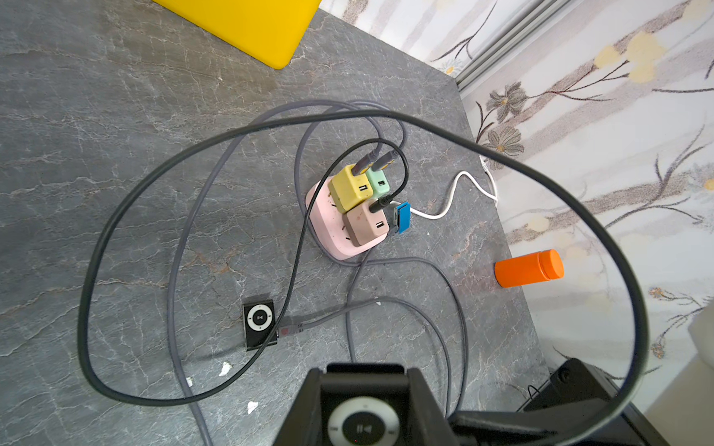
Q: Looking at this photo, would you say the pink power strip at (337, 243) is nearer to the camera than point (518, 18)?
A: yes
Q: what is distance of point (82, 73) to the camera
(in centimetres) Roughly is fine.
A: roughly 25 cm
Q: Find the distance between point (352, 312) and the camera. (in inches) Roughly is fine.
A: roughly 14 in
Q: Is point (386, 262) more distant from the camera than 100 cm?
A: no
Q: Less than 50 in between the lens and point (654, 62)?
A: yes
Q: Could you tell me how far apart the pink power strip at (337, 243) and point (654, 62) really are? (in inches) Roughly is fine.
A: roughly 27 in
